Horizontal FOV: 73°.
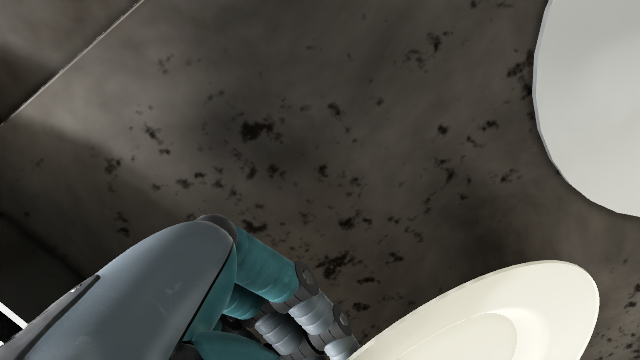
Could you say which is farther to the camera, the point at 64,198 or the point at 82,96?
the point at 64,198

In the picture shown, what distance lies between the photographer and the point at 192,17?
217 millimetres

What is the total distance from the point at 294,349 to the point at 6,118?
20.9cm

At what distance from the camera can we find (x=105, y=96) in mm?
229

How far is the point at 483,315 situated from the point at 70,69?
0.250 meters

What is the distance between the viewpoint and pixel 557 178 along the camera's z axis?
275 millimetres

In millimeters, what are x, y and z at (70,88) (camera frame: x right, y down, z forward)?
(-130, -48, 225)

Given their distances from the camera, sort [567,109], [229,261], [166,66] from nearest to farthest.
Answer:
[229,261] → [166,66] → [567,109]

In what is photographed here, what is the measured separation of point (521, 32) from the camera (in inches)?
9.25

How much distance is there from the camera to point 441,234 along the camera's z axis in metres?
0.285

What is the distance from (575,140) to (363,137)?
0.127 metres

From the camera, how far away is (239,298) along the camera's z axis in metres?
0.167

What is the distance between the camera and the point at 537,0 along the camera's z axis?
0.750 ft

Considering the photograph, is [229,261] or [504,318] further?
[504,318]

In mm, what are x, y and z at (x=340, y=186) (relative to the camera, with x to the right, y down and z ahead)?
(13, 4, 263)

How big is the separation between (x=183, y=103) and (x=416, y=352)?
0.585 feet

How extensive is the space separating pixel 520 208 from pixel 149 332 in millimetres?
256

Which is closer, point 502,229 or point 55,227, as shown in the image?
point 55,227

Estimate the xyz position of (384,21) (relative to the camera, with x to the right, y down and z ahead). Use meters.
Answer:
(0.034, -0.083, 0.226)

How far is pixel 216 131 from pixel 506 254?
0.686ft

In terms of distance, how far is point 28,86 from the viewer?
0.240 meters

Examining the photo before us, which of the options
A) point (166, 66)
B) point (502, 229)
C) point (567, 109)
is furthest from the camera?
point (502, 229)

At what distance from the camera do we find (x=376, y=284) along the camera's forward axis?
29.7 cm
